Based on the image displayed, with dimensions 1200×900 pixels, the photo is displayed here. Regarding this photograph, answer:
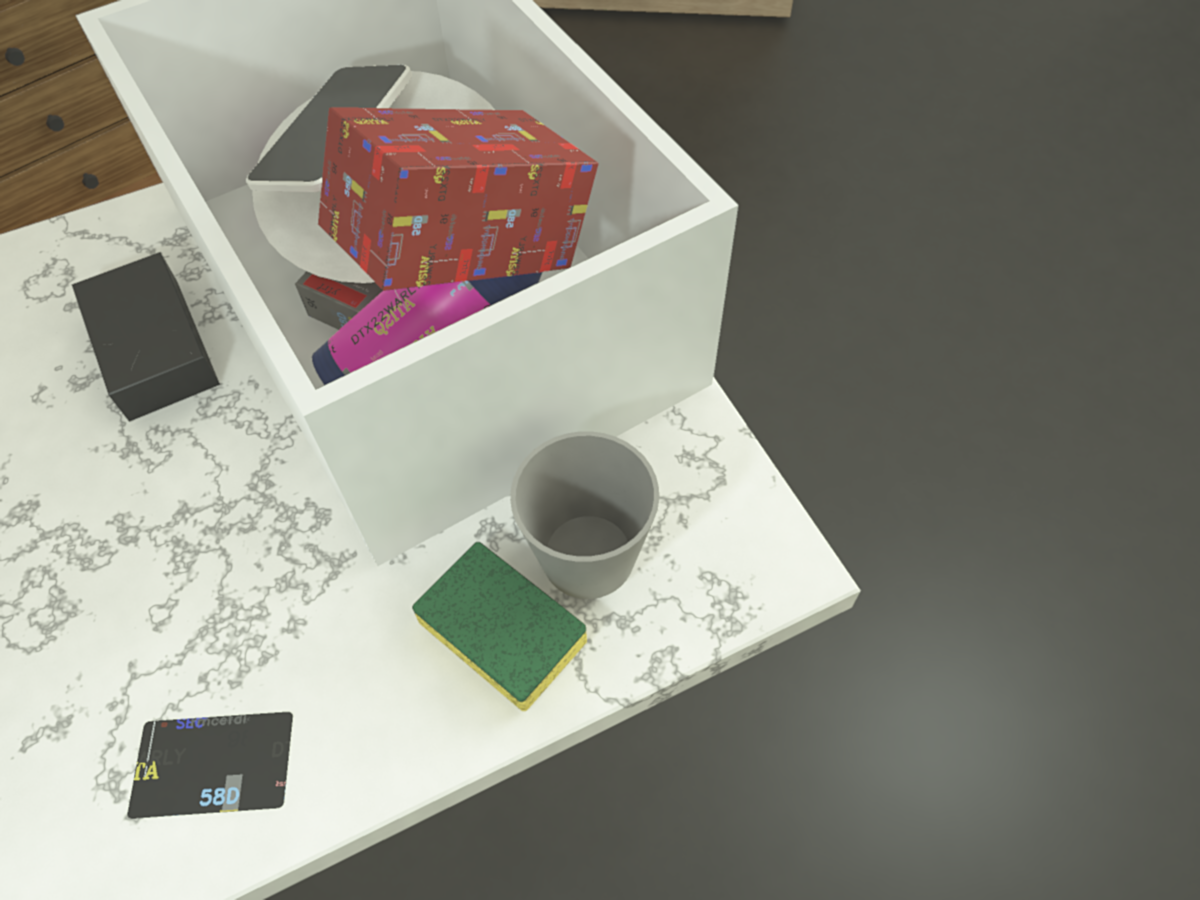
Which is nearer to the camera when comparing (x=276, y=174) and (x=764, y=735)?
(x=276, y=174)

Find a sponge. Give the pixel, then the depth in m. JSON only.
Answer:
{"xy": [501, 625], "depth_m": 0.559}

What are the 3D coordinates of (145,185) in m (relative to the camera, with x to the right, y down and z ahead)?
(-0.916, -0.533, 1.937)

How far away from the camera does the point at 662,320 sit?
57.9 cm

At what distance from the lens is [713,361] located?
2.145ft

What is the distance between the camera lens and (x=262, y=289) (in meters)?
0.727

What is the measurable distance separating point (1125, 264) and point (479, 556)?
1.772m

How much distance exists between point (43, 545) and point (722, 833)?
101.8cm

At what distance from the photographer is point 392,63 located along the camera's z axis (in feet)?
2.557

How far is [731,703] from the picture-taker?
1443 millimetres

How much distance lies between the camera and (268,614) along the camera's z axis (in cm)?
59.1

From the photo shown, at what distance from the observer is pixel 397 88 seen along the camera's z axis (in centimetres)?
69.1

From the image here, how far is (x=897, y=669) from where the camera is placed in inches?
57.78

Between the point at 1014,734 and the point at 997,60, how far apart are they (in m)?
1.589

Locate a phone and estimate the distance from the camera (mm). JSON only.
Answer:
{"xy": [309, 127], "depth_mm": 680}

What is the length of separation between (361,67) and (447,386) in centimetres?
34.3

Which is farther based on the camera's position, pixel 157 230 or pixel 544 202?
pixel 157 230

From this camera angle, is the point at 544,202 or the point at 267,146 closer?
the point at 544,202

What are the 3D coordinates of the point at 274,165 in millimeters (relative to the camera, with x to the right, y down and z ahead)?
(-223, -195, 658)
